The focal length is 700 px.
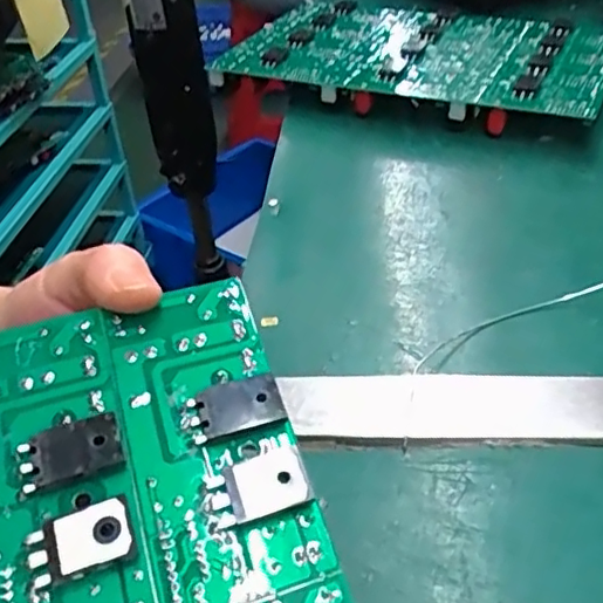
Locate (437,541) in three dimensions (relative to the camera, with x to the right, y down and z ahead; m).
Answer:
(0.047, 0.083, 0.244)

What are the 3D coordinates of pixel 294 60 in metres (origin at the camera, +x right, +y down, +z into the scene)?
(-0.006, -0.191, 0.546)

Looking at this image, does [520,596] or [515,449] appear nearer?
[520,596]

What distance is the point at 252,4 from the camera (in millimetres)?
1847

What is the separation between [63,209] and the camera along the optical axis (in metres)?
1.44

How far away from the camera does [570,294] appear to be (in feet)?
1.08

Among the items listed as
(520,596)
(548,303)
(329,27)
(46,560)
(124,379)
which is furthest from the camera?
(329,27)

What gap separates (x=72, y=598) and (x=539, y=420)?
0.18 m

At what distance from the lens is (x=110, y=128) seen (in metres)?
1.40

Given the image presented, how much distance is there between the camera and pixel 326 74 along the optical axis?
50.9 centimetres

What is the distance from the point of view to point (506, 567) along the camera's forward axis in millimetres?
234

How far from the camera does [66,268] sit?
0.24 metres

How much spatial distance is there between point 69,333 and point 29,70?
0.93 metres

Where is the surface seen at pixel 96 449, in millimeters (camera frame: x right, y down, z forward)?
(-53, 38, 184)

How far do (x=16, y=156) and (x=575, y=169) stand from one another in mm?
961

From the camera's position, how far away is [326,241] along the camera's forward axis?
1.251 ft

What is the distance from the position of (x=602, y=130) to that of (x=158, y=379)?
375 mm

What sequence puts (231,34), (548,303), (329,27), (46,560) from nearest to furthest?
(46,560) < (548,303) < (329,27) < (231,34)

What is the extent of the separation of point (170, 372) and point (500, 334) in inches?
6.79

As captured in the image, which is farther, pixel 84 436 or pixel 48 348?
pixel 48 348

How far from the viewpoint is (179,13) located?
68.6cm

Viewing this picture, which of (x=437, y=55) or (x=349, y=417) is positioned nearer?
(x=349, y=417)

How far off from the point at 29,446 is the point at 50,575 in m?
0.03
